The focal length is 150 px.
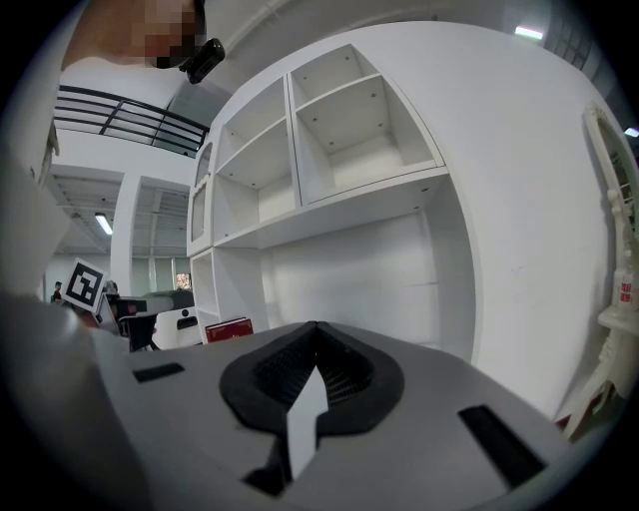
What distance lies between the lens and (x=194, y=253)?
22.00 inches

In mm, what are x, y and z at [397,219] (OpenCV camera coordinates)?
(262, -102, 463)

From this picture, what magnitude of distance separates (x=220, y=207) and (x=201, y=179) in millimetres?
259

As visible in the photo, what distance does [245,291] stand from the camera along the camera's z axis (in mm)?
567

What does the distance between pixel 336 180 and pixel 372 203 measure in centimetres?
28.8

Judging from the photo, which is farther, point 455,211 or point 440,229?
point 440,229

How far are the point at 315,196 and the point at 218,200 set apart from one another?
46.6 centimetres

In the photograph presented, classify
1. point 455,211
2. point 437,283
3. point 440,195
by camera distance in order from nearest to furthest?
point 455,211, point 440,195, point 437,283

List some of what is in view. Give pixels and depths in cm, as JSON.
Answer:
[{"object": "book", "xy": [229, 327], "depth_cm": 43.2}]

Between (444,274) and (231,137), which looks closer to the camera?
(444,274)

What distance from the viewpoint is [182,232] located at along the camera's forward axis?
3.084m

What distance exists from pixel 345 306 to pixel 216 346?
53.8 cm

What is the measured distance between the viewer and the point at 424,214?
410 mm

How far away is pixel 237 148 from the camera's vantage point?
0.628 meters

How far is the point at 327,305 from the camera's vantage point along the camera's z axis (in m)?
0.586

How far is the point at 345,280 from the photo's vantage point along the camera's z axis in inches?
21.82

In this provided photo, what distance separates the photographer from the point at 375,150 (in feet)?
1.541

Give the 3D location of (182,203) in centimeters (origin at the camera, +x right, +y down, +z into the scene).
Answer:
(-231.5, -78.7, 197.0)
